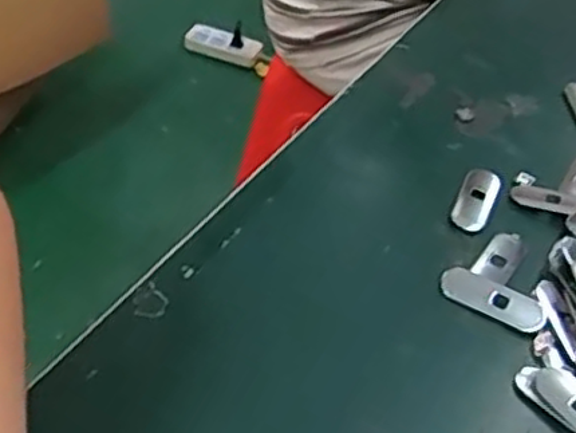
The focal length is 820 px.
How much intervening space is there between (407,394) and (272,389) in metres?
0.058

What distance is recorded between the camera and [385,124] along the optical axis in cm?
48.3

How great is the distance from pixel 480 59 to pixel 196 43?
1.224m

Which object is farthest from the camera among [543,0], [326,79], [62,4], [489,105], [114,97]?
[114,97]

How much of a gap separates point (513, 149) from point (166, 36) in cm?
142.8

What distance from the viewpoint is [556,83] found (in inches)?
20.80

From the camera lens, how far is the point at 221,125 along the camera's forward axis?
148.5 cm

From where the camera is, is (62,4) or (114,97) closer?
(62,4)

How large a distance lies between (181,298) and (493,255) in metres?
0.158

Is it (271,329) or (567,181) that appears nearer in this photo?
(271,329)

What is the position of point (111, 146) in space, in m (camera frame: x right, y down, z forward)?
(-0.318, -0.126, 1.485)

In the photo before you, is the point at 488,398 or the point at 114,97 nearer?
the point at 488,398

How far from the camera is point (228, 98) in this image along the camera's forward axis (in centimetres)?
154.1

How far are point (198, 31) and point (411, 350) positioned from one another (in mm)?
1434

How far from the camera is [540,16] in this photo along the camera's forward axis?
0.597 m

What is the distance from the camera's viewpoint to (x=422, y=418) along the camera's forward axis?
0.341 m

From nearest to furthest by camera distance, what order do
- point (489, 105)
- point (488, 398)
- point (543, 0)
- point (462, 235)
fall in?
point (488, 398), point (462, 235), point (489, 105), point (543, 0)

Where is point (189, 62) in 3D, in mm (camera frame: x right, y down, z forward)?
(-205, -321, 1698)

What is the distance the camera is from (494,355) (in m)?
0.367

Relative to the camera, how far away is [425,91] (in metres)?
0.510

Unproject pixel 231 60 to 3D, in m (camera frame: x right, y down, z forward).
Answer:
(-0.116, -0.317, 1.658)

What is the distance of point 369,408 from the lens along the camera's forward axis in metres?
0.346

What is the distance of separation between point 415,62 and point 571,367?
0.808 feet
